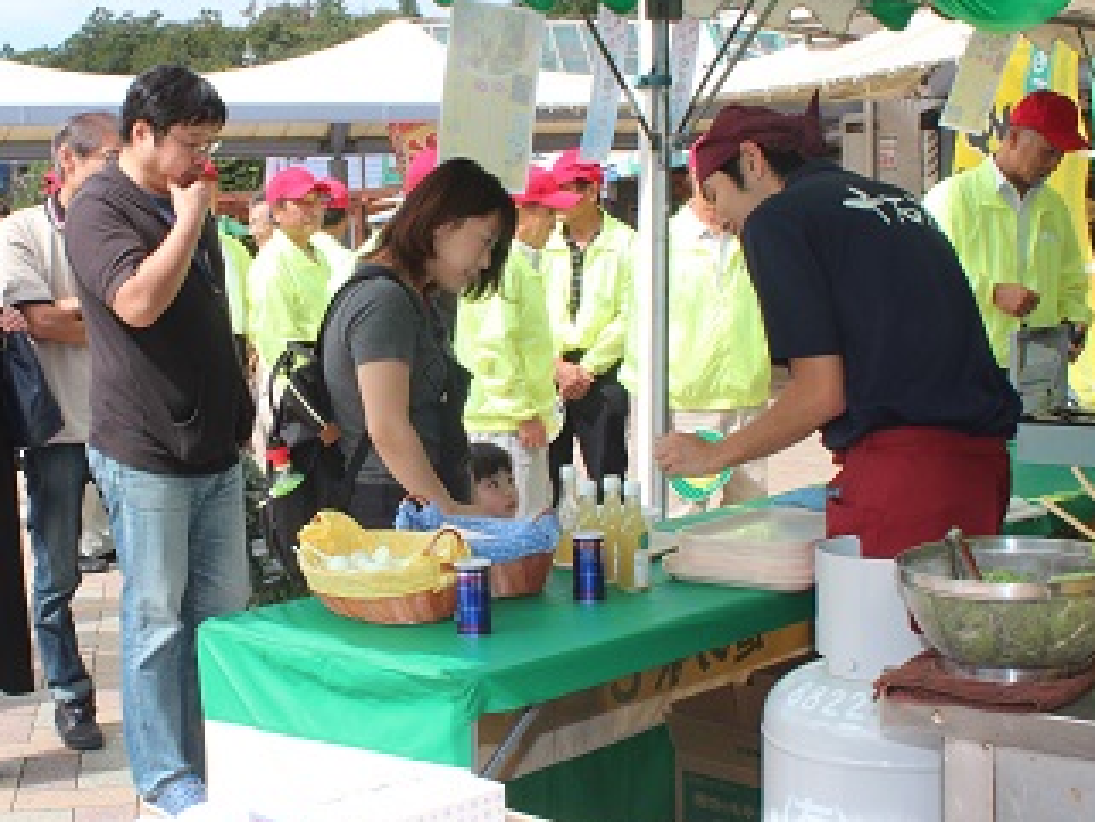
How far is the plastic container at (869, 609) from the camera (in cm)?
271.1
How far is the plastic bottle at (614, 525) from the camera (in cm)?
322.1
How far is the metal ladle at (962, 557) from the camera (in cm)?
250.2
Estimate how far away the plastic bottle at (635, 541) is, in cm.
318.8
